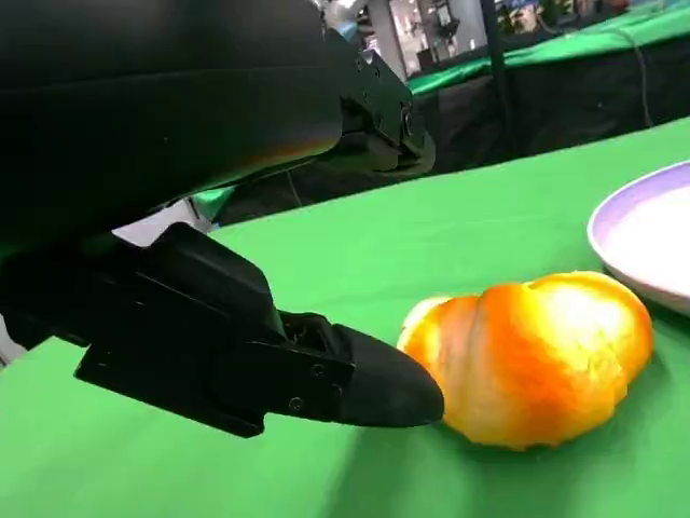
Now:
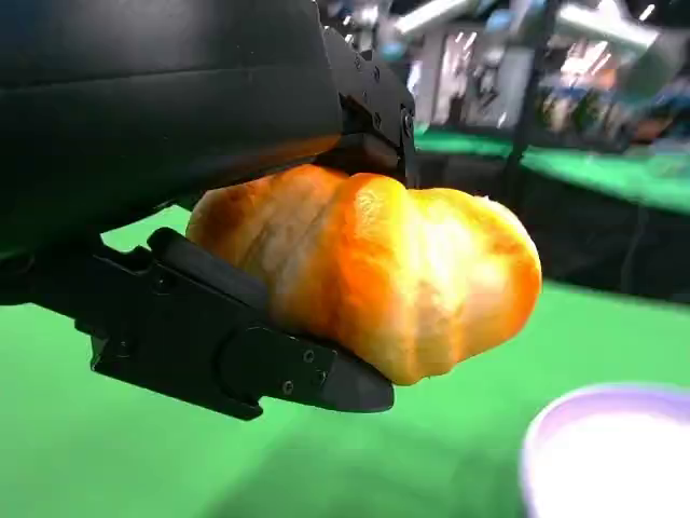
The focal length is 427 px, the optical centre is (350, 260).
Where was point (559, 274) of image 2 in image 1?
hidden
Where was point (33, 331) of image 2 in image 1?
hidden
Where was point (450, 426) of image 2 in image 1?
[520, 261]
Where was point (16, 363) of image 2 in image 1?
hidden
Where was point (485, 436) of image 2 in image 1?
[552, 255]
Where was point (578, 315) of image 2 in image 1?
[606, 154]
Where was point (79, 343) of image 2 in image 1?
hidden
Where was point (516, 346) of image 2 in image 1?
[557, 195]
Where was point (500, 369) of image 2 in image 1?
[549, 214]
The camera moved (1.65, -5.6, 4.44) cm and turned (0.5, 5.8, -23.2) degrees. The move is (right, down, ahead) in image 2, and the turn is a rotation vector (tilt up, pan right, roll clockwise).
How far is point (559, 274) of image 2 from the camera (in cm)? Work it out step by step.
Same point in image 1: hidden, so can't triangulate
Depth ≈ 85.0 cm
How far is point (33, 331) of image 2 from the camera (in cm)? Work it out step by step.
Same point in image 1: hidden, so can't triangulate
Depth ≈ 30.6 cm
